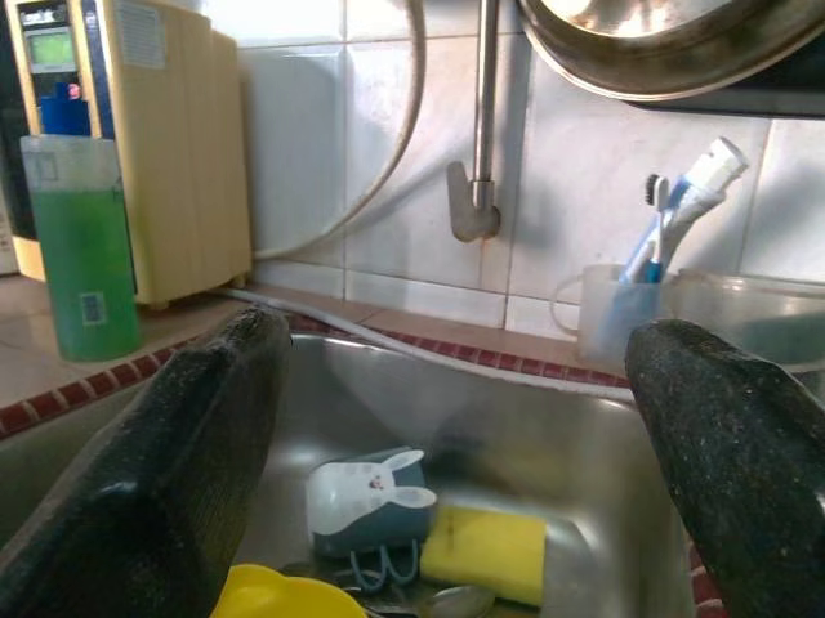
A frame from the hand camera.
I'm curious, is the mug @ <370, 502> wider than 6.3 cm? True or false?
True.

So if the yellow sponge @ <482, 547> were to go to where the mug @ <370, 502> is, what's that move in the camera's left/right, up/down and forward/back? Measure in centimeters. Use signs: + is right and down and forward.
(-9.0, -3.8, -0.2)

